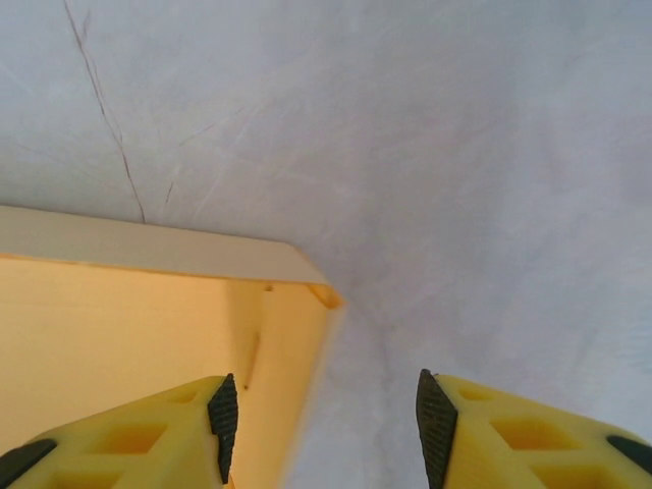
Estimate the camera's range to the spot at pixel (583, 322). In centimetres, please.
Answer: 25.0
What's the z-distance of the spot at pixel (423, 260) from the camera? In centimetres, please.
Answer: 17.7
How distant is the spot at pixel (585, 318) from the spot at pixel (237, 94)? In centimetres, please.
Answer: 24.8
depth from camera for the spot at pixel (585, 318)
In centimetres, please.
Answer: 24.9
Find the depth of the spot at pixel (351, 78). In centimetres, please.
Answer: 13.3
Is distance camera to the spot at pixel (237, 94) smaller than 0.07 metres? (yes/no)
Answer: No
